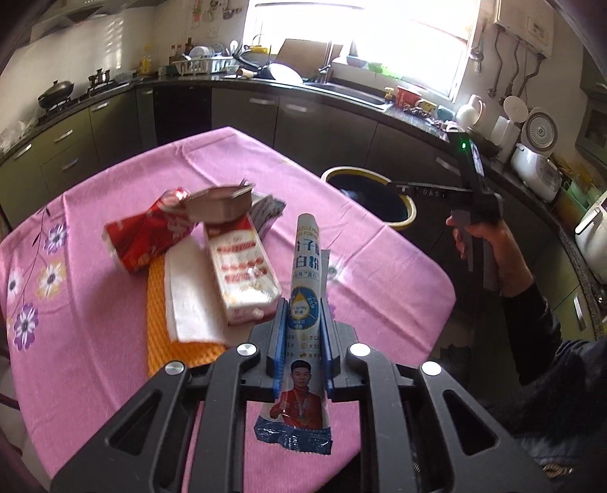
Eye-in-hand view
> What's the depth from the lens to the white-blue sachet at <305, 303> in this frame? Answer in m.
0.100 m
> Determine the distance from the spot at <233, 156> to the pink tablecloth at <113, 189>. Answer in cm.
24.6 cm
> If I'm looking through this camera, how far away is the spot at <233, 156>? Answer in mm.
428 mm
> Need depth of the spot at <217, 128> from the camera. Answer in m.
1.036 m
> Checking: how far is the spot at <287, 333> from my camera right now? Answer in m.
0.094 m
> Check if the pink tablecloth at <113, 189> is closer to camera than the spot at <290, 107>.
Yes
